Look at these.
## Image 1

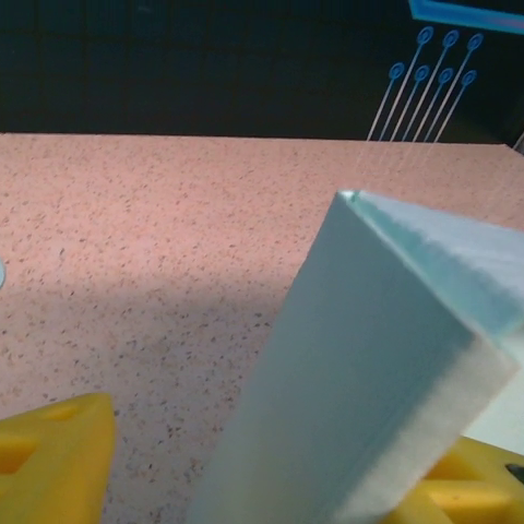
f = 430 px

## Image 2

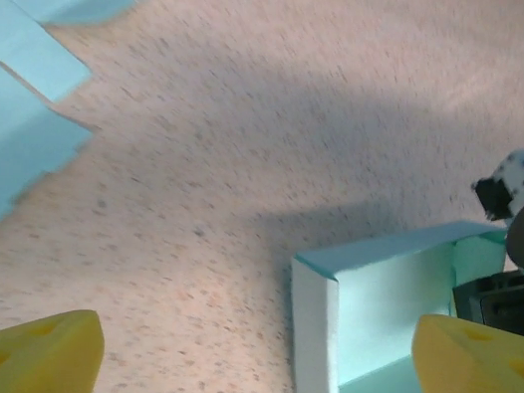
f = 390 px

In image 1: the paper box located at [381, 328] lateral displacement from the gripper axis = right: 2.1 centimeters
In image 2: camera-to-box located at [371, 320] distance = 25.8 centimeters
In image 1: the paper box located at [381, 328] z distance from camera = 5.4 centimeters
